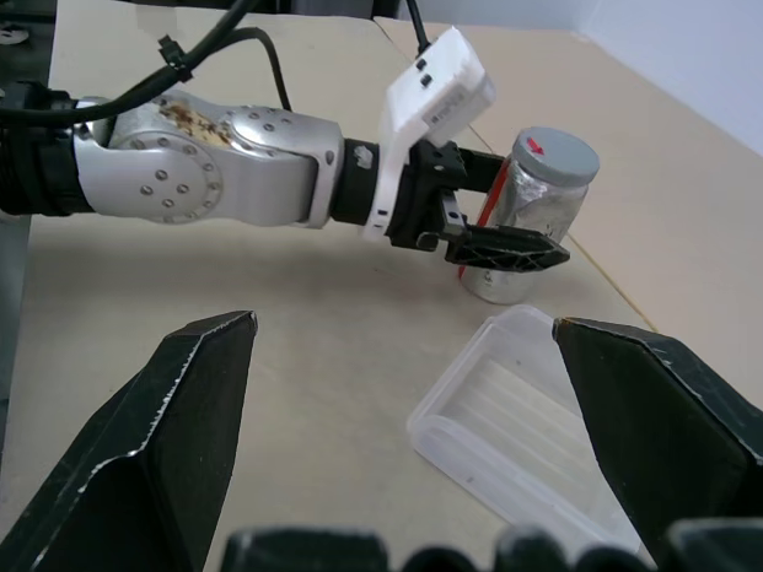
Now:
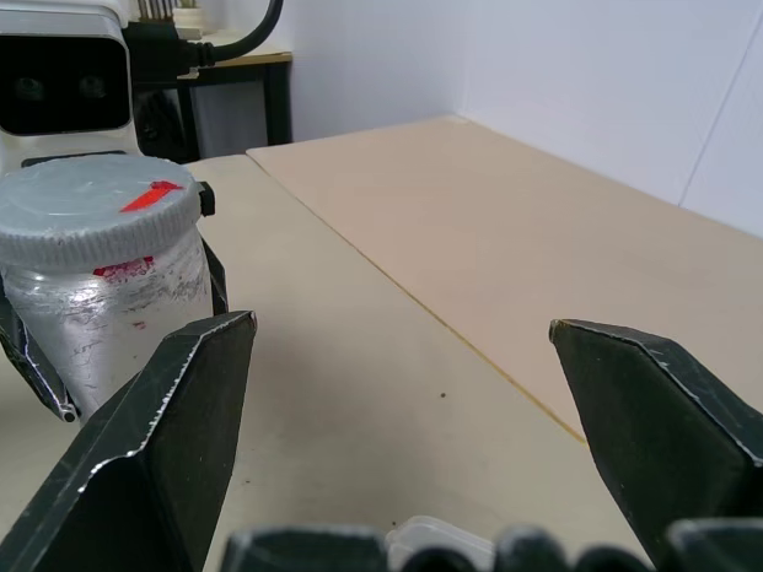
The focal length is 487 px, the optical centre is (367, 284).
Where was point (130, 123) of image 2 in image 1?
out of view
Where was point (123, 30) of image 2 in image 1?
out of view
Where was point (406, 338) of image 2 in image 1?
hidden
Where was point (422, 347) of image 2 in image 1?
hidden
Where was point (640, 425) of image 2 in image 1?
on the gripper
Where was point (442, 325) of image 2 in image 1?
hidden
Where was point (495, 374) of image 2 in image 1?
[577, 252]
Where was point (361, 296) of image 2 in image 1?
hidden
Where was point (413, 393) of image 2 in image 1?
hidden
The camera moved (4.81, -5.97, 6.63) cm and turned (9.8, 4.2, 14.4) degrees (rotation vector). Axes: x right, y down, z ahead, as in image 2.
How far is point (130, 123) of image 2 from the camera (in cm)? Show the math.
In image 1: out of view, so can't triangulate
Depth by eye ≈ 17.4 cm
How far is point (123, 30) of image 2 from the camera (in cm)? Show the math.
In image 1: out of view, so can't triangulate
Depth by eye ≈ 15.6 cm
